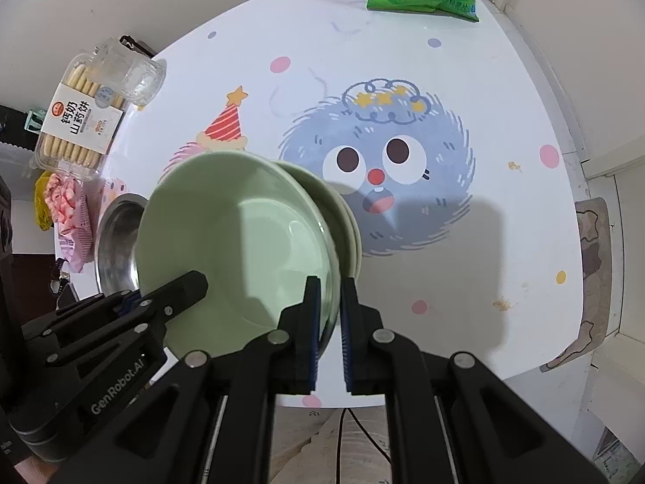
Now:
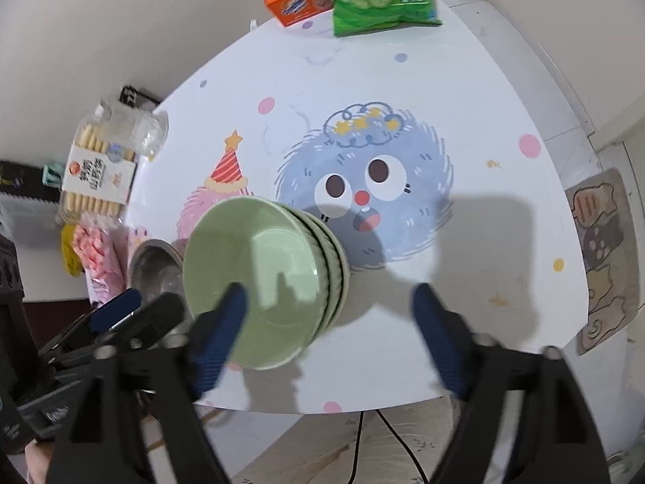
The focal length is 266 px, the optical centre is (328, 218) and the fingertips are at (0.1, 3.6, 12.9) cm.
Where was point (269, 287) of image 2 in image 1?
[257, 266]
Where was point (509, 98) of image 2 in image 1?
[535, 106]
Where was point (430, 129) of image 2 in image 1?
[457, 119]
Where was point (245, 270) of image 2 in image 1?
[227, 240]
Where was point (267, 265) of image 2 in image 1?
[256, 238]
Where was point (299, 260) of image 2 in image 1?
[296, 235]
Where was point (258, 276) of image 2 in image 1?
[244, 252]
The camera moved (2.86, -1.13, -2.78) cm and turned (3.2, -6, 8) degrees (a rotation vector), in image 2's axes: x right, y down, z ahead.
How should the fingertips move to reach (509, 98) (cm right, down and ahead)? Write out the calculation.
In image 1: (535, 106)
Lens distortion: too large to triangulate
Estimated depth ≈ 20.2 cm
Right of the camera ≈ 18.3 cm
Down from the camera ≈ -12.1 cm
From the fingertips = (right, down, depth) − fingertips = (18.3, -12.1, 20.2) − (0.1, 3.6, 12.9) = (18.2, -15.7, 7.3) cm
Between the fingers? no
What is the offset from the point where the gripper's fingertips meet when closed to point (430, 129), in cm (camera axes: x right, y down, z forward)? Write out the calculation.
In image 1: (457, 119)
Lens distortion: too large to triangulate
Estimated depth ≈ 23.1 cm
Right of the camera ≈ 9.8 cm
Down from the camera ≈ -8.5 cm
From the fingertips = (right, down, depth) − fingertips = (9.8, -8.5, 23.1) − (0.1, 3.6, 12.9) = (9.7, -12.1, 10.2) cm
Between the fingers? no
